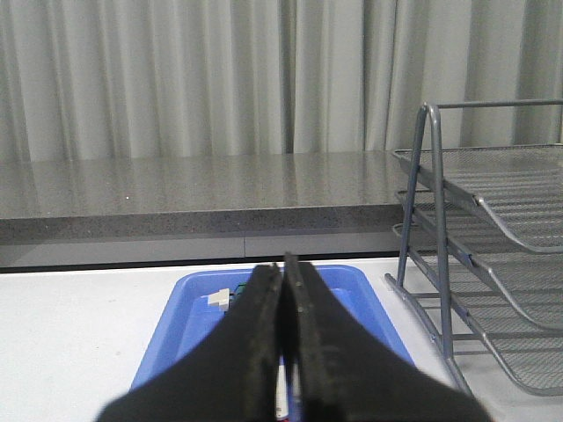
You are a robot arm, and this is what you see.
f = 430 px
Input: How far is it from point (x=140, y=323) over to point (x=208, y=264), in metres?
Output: Around 0.20 metres, point to point.
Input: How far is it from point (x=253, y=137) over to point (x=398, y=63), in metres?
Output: Around 0.46 metres, point to point.
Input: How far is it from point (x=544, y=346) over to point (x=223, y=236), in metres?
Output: Around 0.47 metres, point to point.
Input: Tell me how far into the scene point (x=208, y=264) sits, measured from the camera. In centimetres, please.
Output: Its depth is about 75 centimetres.
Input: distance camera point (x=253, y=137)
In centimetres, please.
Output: Close to 128 centimetres.
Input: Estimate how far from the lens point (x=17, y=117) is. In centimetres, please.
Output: Somewhere near 125 centimetres.
